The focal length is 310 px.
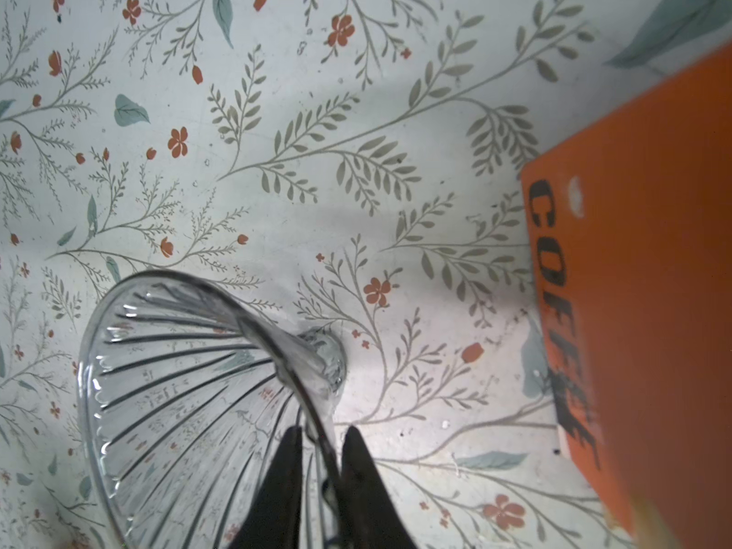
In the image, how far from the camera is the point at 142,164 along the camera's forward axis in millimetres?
176

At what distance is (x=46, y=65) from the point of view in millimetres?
187

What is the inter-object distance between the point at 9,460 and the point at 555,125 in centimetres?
50.1

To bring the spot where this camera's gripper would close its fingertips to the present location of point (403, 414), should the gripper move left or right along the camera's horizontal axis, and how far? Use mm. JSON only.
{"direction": "right", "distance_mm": 32}

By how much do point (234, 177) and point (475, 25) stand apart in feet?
0.419

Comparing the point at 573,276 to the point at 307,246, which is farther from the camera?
the point at 307,246

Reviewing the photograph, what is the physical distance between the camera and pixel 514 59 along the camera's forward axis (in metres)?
0.126

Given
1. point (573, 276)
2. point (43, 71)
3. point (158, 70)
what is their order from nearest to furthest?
point (573, 276), point (158, 70), point (43, 71)

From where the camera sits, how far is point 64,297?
0.212 m

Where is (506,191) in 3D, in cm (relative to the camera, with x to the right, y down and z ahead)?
(5.5, -3.1, 13.2)

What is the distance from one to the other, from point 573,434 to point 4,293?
16.31 inches

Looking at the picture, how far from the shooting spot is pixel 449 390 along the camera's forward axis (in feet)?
0.485

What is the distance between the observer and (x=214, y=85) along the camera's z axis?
157mm

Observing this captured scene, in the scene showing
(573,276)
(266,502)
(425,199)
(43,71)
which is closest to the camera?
(266,502)

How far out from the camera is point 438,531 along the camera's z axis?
6.21 inches

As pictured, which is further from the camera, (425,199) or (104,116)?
(104,116)

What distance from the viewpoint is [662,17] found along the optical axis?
11.5 centimetres

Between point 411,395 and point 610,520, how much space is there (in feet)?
0.276

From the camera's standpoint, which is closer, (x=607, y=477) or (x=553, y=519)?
(x=607, y=477)

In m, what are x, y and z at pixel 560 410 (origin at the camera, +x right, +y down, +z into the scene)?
(0.074, 0.049, 0.133)

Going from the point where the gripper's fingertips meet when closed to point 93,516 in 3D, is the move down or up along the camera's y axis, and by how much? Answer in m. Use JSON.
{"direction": "down", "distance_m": 0.144}

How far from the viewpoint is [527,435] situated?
0.467 ft

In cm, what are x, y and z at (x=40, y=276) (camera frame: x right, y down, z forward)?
(-26.6, 0.2, 21.6)

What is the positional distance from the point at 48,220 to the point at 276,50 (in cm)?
22.1

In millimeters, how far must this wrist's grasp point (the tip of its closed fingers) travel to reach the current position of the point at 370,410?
69

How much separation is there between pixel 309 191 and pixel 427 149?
5.8cm

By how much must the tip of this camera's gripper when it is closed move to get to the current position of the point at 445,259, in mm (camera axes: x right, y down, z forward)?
(48, -55, 47)
